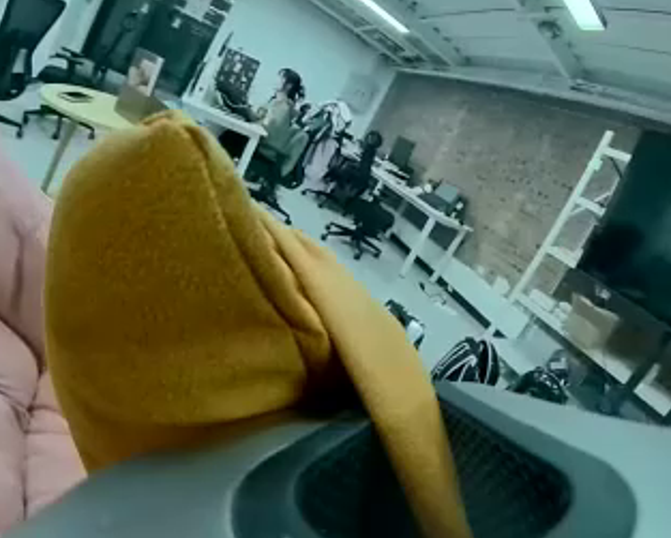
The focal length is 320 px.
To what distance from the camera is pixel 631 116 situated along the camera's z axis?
1.940m

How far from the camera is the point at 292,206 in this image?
354.3cm

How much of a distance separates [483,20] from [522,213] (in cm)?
217.3

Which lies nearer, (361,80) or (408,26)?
(408,26)

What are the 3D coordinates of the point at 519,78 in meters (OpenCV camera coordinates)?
(2.070, -2.222, 2.942)

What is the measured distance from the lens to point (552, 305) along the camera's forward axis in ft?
6.375

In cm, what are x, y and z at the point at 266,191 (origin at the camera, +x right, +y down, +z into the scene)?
(-65.7, -71.1, 303.1)

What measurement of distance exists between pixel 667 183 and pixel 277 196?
3456mm

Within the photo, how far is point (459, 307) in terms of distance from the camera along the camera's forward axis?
308.2 cm

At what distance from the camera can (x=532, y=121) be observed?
9.207 ft

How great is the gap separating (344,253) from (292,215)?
2.371ft

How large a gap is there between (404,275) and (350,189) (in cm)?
100.4

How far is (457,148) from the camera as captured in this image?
361.5cm

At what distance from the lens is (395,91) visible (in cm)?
457.8

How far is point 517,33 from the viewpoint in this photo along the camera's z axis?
2441mm

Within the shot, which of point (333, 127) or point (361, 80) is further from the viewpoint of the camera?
point (361, 80)

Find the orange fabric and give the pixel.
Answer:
(425, 496)
